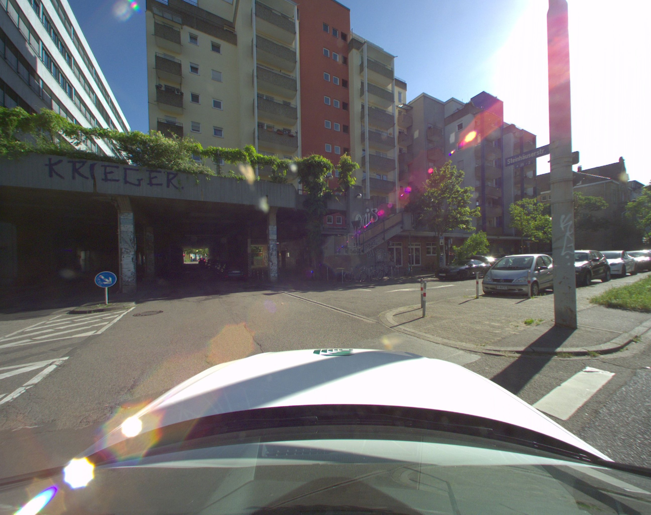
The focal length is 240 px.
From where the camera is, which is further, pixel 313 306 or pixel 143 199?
pixel 143 199

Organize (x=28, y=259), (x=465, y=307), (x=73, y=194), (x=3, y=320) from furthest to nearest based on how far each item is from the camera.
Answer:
(x=28, y=259)
(x=73, y=194)
(x=3, y=320)
(x=465, y=307)

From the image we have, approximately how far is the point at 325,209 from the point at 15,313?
14990mm

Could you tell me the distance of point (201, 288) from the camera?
50.7 ft

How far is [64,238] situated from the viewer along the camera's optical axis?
80.5ft

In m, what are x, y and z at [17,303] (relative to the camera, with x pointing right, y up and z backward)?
(-15.09, -2.27, -11.76)

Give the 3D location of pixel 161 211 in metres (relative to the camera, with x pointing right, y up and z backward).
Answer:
(-10.91, 2.83, -15.81)

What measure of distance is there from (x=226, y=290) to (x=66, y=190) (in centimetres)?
814

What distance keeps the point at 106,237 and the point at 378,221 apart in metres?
36.0

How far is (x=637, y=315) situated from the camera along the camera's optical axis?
5643 millimetres

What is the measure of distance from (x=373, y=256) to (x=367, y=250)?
2446 mm

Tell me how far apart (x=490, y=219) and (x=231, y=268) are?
36900 millimetres

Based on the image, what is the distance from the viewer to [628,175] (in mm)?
44869

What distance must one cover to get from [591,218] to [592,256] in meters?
35.0

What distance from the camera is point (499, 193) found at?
3409 cm

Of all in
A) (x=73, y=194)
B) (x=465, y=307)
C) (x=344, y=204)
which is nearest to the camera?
(x=465, y=307)

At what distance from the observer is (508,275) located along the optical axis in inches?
358

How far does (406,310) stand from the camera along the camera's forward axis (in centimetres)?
715

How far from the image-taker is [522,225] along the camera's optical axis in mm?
29790

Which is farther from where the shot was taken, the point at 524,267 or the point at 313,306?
the point at 524,267

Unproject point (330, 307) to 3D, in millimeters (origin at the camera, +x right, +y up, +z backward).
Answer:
(27, -1687, -8170)

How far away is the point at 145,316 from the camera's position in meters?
7.59

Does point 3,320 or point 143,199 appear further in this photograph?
point 143,199
